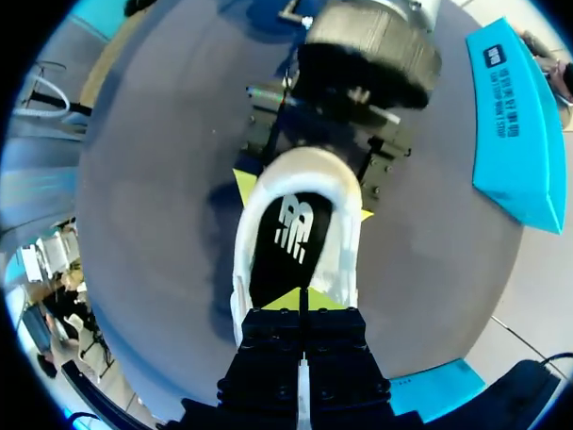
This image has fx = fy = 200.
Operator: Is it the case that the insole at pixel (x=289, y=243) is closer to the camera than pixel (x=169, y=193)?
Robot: Yes
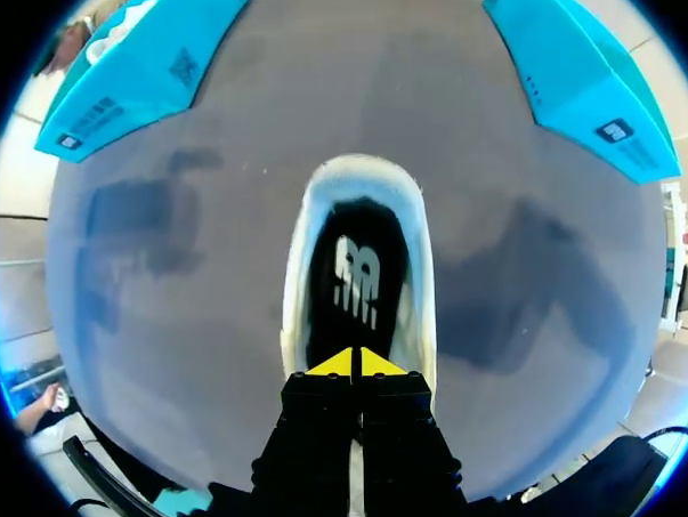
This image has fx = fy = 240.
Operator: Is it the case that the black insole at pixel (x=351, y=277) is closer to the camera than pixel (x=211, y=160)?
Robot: Yes
